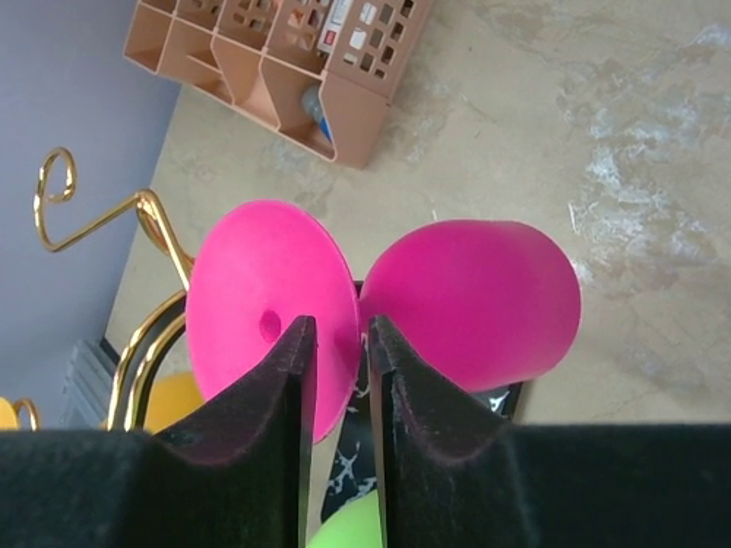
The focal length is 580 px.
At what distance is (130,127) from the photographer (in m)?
0.740

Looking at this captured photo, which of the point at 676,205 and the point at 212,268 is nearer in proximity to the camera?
the point at 212,268

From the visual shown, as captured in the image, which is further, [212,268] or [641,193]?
[641,193]

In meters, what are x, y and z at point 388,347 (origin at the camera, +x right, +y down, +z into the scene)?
(0.004, 0.015, 0.116)

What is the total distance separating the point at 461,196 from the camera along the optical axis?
1.545 feet

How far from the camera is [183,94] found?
717 millimetres

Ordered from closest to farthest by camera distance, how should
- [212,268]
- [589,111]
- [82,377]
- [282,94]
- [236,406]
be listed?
1. [236,406]
2. [212,268]
3. [589,111]
4. [282,94]
5. [82,377]

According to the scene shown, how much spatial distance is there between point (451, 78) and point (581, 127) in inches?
4.80

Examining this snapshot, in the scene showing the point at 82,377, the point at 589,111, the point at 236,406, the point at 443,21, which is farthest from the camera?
the point at 82,377

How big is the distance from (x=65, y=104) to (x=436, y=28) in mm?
460

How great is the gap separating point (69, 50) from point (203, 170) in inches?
8.10

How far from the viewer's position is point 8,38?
59.8 cm

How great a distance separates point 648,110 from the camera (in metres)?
0.387

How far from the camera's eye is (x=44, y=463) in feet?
0.108

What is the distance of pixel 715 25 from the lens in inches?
14.35

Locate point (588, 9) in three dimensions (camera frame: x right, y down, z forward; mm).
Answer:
(161, -191, 413)

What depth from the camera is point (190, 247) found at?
696 millimetres

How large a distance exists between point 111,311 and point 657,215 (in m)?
0.707

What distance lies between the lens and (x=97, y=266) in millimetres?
801

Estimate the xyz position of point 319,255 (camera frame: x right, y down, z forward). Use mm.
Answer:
(-13, -5, 156)

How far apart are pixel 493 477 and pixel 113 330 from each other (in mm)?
850

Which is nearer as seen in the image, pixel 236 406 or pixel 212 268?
pixel 236 406

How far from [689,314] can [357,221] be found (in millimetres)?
281
